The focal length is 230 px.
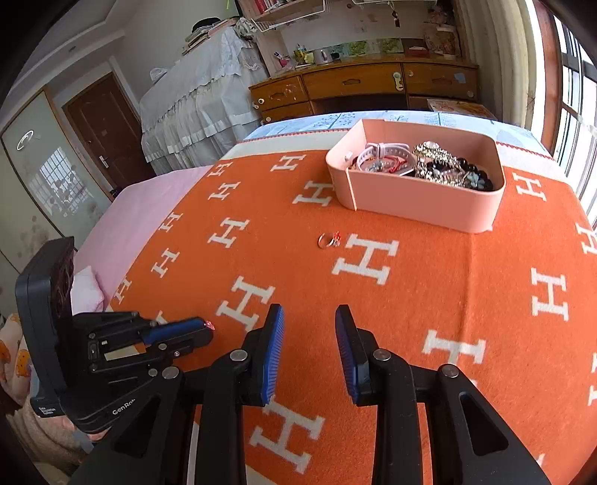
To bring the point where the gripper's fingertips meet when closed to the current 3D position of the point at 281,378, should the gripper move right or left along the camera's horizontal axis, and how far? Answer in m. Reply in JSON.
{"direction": "left", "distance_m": 0.020}

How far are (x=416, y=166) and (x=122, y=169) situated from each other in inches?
135.44

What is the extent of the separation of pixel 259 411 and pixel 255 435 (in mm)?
20

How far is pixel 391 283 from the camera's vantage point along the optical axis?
0.165 meters

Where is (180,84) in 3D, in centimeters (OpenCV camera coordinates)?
(-95.3, -129.0, 113.7)

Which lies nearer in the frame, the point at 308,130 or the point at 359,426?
the point at 359,426

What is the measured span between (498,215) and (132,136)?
3594 millimetres

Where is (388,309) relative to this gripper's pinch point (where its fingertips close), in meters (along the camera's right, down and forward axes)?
(0.056, 0.002, 0.024)

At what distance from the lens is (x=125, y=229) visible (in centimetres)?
79.0

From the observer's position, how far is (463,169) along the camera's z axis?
7.79 inches

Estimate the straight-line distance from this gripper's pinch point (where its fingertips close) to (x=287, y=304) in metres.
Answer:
0.056

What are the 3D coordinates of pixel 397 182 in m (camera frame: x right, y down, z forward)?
(0.074, -0.061, 0.172)

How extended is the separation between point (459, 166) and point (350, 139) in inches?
5.22

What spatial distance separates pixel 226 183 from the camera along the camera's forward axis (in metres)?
0.362

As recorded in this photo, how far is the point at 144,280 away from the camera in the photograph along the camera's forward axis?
0.903 feet

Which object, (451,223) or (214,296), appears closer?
(451,223)

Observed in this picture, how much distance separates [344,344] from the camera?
0.096m

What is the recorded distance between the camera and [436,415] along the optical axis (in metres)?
0.055

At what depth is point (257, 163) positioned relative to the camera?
372 millimetres

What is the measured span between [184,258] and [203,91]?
1.439 meters

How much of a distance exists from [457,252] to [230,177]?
36.5cm

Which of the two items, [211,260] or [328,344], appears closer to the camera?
[328,344]

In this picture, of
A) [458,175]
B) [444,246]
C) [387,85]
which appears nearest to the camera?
[444,246]

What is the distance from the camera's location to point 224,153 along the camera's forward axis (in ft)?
4.567

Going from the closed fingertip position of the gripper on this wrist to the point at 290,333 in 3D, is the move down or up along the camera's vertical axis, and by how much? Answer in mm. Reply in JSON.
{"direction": "down", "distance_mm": 22}

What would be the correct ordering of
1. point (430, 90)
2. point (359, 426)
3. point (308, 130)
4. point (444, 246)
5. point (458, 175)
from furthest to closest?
point (430, 90)
point (308, 130)
point (458, 175)
point (444, 246)
point (359, 426)

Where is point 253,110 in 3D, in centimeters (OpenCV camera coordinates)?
(-34.1, -91.9, 119.3)
